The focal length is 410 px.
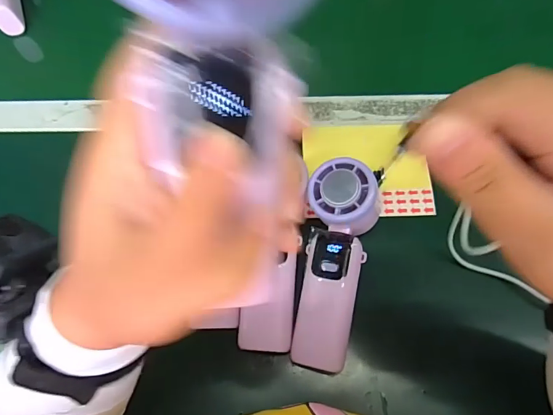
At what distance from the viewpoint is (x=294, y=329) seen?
0.33 metres

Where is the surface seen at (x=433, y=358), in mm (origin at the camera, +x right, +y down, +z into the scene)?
(166, 159, 431)

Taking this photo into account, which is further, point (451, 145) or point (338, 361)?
point (338, 361)

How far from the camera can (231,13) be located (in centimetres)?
9.5

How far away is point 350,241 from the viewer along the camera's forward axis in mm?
328

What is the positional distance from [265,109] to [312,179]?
0.22 m

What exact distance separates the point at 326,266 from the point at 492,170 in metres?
0.21

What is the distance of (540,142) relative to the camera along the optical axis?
126mm

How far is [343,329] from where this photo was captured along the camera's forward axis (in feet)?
1.05

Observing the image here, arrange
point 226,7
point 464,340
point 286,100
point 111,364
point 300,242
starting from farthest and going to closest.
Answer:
1. point 464,340
2. point 300,242
3. point 111,364
4. point 286,100
5. point 226,7

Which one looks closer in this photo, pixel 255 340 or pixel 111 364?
pixel 111 364

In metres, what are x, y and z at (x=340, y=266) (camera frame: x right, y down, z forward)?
(0.051, 0.047, 0.325)

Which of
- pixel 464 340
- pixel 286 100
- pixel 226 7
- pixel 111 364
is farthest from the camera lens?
pixel 464 340

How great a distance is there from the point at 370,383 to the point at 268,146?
0.26m

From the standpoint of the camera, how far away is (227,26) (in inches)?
3.85

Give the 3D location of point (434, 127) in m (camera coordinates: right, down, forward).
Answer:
(0.051, -0.026, 0.133)

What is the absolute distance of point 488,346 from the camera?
0.39 metres

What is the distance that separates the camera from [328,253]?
0.33 m

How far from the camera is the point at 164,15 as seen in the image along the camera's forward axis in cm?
9.2

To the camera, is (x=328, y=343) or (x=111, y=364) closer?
(x=111, y=364)

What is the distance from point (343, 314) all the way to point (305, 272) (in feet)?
0.15

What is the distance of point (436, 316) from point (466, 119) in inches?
13.76

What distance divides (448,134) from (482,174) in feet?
0.05
